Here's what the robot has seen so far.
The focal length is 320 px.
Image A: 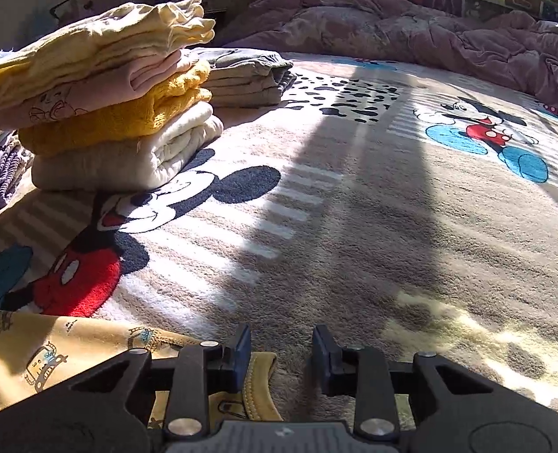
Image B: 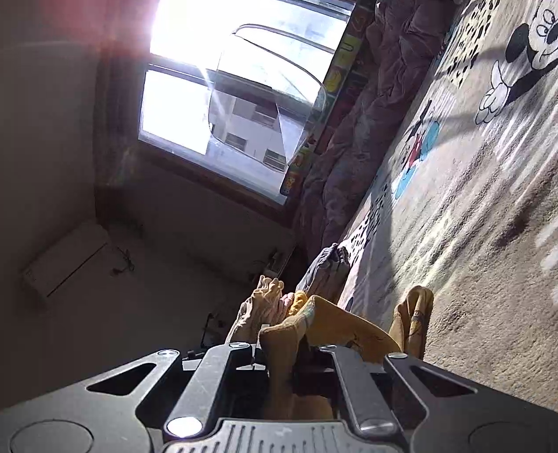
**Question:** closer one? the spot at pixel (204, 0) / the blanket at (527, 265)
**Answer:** blanket at (527, 265)

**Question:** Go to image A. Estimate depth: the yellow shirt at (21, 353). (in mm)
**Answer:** 150

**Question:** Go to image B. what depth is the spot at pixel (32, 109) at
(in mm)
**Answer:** 1502

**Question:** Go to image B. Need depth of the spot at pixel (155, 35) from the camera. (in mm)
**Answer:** 1850

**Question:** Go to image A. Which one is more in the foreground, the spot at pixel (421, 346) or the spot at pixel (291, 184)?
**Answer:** spot at pixel (421, 346)

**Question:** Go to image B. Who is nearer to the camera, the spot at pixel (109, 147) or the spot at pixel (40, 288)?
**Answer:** spot at pixel (40, 288)

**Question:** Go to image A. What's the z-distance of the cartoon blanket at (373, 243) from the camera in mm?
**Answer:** 222

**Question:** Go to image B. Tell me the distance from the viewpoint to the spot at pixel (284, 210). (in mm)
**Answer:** 2122

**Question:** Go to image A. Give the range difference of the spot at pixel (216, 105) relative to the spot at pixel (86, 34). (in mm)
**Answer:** 284

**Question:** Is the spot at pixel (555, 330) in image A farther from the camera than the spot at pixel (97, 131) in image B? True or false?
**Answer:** False

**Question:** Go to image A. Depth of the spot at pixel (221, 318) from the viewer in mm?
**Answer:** 178

